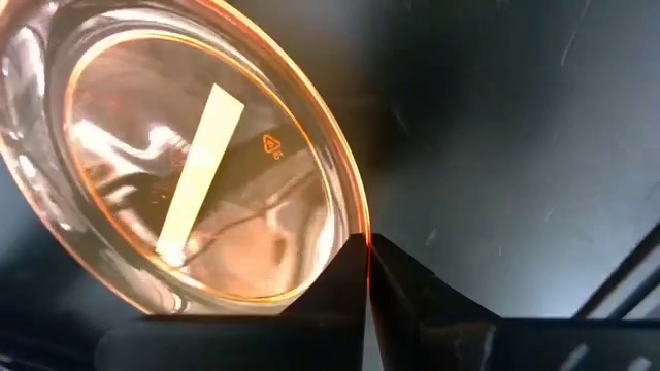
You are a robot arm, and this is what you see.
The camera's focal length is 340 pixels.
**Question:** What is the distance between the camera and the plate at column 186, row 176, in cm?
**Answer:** 13.3

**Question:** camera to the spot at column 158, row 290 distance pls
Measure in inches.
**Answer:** 6.4

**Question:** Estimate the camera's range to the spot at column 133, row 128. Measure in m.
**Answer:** 0.126

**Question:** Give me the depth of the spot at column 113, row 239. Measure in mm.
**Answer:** 157

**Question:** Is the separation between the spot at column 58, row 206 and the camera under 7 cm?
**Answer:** Nope.

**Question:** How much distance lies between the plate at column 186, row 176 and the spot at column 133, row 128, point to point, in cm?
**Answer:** 2.6

